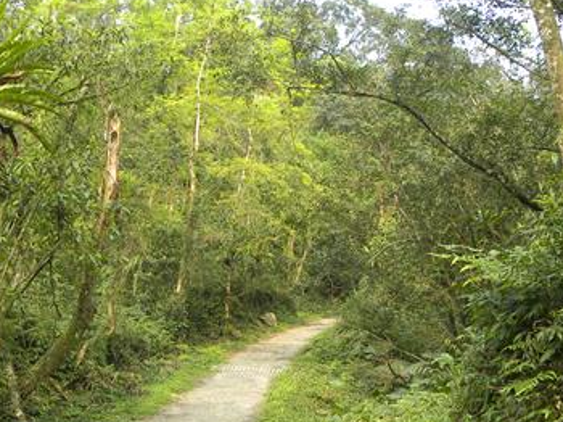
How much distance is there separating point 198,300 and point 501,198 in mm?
10446

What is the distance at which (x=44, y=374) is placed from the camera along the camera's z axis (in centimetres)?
845

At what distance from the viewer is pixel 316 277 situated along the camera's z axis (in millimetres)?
29559

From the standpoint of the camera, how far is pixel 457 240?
11.8 metres

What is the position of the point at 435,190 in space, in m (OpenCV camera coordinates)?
(2.72, -0.34, 11.88)

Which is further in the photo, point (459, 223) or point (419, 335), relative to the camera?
point (419, 335)

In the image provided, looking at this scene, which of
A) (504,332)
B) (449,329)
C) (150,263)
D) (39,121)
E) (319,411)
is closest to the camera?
(504,332)

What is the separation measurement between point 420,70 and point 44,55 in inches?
250

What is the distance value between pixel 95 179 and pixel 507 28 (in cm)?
718

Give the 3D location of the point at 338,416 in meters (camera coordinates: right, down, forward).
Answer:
(0.85, 3.09, 9.53)

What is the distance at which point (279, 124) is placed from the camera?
19.9 metres

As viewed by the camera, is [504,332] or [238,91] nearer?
[504,332]

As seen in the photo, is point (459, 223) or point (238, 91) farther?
point (238, 91)

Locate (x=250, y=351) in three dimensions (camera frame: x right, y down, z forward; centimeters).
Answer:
(-91, 405, 1804)

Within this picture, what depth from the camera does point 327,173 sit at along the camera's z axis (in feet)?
66.9

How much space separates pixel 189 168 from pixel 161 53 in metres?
4.47

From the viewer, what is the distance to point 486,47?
11.5 meters

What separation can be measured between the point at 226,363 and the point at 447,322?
572cm

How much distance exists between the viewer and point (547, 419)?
466cm

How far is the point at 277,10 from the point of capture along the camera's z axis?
1096 cm

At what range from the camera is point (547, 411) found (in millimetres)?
4605

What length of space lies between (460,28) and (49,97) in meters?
7.96

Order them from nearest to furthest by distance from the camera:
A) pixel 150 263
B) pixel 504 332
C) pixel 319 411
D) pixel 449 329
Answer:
1. pixel 504 332
2. pixel 319 411
3. pixel 449 329
4. pixel 150 263
